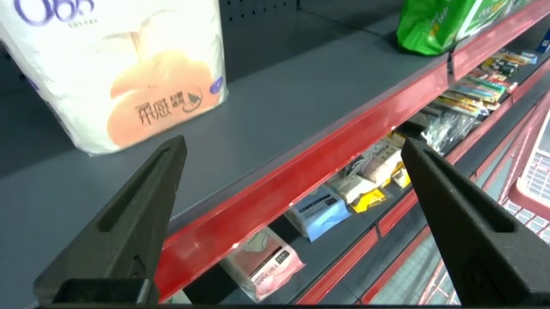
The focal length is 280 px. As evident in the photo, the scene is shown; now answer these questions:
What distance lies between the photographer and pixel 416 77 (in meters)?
0.349

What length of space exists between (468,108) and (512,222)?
41.46 inches

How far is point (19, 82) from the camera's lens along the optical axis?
34.9cm

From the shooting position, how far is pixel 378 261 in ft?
3.249

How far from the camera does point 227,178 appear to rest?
0.232 meters

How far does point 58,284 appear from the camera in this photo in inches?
2.51

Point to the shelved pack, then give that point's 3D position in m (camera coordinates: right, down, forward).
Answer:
[129, 69], at (-0.115, -0.072, 0.226)

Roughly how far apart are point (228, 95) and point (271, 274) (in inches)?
15.15

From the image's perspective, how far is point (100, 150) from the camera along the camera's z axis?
0.848 feet

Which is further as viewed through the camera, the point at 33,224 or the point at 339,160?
the point at 339,160

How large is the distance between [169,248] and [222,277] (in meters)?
0.433

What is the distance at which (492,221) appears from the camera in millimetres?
86

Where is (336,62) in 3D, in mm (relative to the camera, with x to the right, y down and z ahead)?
(85, -131, 382)

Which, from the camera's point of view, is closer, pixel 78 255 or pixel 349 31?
pixel 78 255

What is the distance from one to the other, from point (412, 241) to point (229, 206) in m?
1.020

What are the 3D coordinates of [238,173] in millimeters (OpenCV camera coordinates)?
(-29, 13, 236)

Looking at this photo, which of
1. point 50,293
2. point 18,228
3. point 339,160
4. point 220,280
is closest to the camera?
point 50,293

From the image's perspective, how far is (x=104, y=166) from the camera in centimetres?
25.3
